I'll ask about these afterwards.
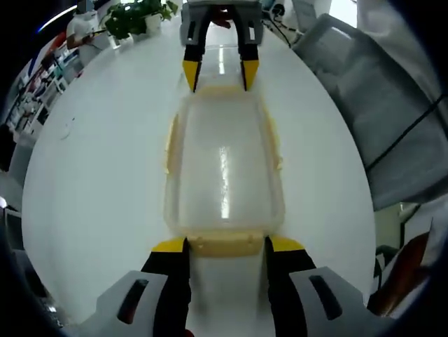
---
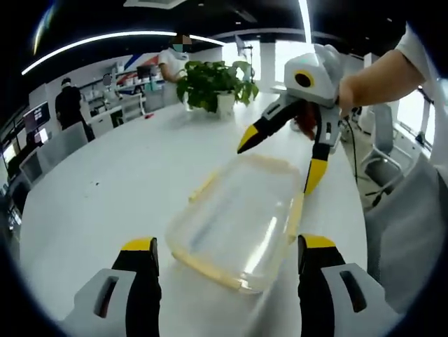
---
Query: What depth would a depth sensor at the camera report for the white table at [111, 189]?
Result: I'd estimate 26.8 centimeters.
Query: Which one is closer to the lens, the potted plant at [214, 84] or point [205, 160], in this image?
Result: point [205, 160]
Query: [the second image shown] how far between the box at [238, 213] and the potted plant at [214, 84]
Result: ~51.1 centimeters
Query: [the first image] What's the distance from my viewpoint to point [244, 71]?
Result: I'd estimate 16.7 centimeters.
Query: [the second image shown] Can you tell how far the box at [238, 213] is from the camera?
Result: Somewhere near 22.4 centimeters.
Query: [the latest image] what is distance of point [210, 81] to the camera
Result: It's roughly 50.7 centimeters from the lens.
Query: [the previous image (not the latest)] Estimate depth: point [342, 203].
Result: Maybe 13.1 centimeters.
